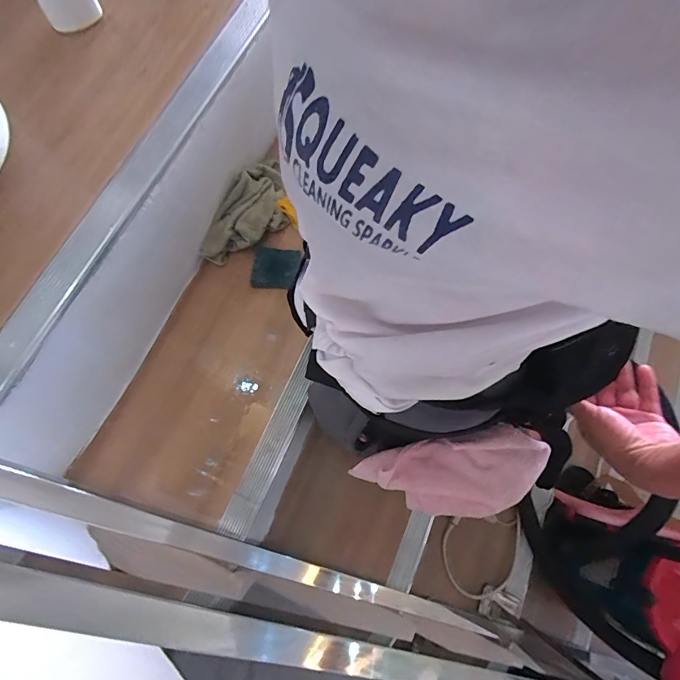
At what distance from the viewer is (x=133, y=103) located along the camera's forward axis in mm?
529

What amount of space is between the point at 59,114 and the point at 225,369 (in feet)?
1.304

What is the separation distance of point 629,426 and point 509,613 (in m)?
0.719

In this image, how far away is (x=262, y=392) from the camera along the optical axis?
0.635 m

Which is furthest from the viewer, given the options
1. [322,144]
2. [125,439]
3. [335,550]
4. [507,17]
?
[335,550]

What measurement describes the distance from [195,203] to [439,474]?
503 millimetres

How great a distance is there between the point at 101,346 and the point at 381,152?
521 millimetres

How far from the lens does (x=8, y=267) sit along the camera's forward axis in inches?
18.55

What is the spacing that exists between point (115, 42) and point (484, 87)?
65.6 centimetres

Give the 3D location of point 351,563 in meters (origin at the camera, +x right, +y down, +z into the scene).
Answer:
(0.019, 0.387, 0.705)

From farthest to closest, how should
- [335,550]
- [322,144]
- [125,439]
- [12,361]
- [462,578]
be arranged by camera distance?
[462,578], [335,550], [125,439], [12,361], [322,144]

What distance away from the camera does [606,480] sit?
1109 mm

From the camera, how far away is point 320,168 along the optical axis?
0.529ft

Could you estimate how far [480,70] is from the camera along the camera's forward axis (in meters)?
0.110

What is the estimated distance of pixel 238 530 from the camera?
0.571 metres

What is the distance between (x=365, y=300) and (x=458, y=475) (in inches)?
9.99

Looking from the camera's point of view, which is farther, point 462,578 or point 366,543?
point 462,578

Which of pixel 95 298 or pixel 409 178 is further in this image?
pixel 95 298

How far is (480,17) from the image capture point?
10.6 centimetres

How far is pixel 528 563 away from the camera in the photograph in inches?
35.82

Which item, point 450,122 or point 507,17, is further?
point 450,122

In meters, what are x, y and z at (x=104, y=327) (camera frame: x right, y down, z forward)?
(-0.304, -0.016, 0.526)

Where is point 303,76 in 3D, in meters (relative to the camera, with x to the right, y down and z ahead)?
(-0.014, -0.098, 0.152)
